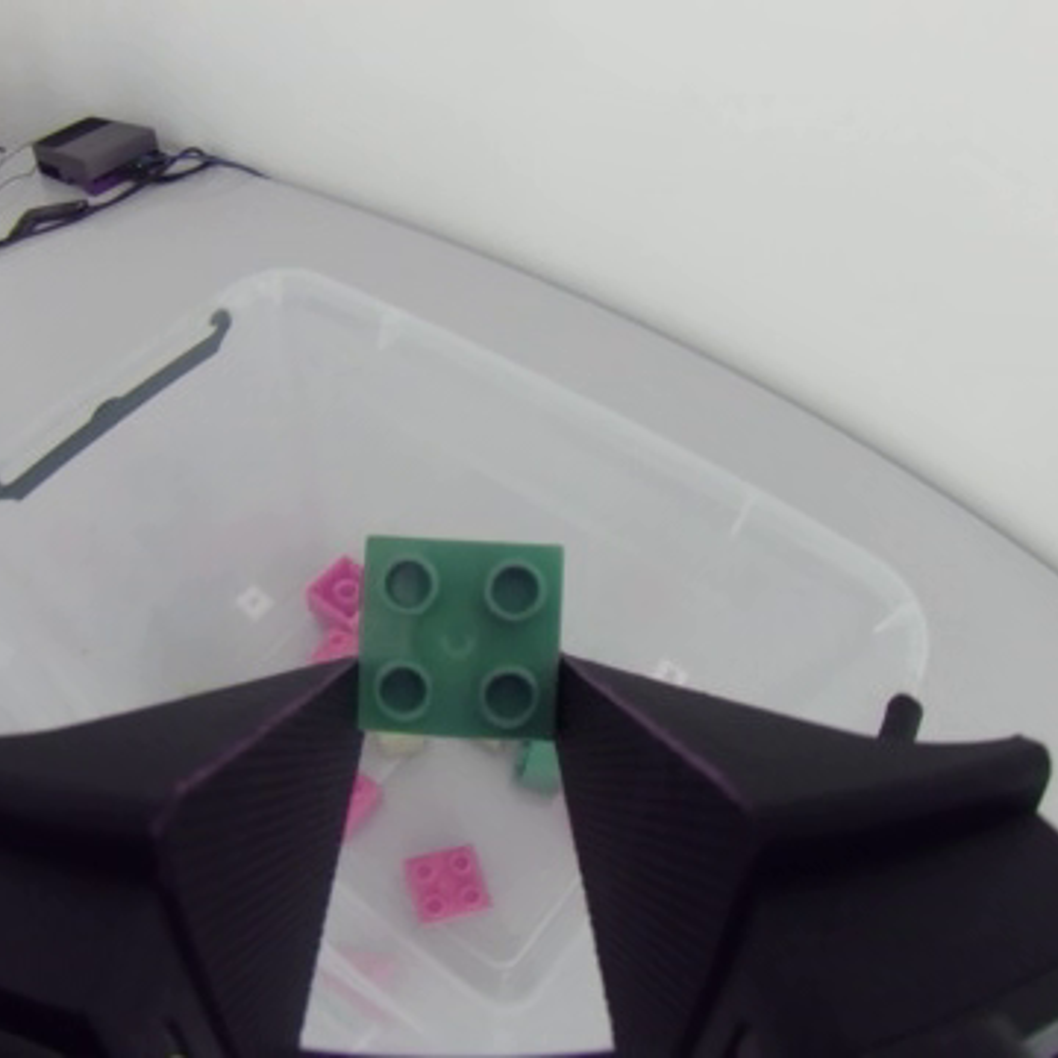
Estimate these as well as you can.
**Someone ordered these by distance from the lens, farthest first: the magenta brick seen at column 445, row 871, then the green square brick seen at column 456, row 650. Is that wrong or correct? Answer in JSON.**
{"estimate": "correct"}

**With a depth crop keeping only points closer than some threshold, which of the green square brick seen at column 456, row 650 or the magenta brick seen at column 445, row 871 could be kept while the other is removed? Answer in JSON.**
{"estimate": "the green square brick"}

